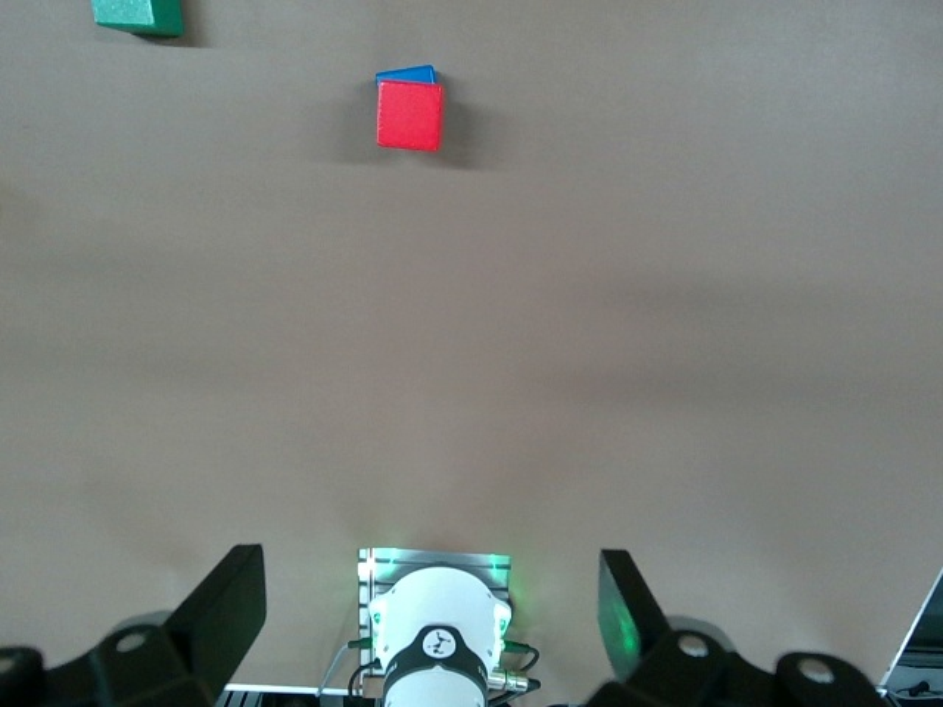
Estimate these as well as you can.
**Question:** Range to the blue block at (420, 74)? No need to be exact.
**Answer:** 48cm.

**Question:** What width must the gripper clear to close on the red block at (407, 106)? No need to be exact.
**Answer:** 5cm.

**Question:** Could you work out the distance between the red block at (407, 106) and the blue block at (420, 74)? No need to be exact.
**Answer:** 5cm.

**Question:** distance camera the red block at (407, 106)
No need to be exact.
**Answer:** 45cm.

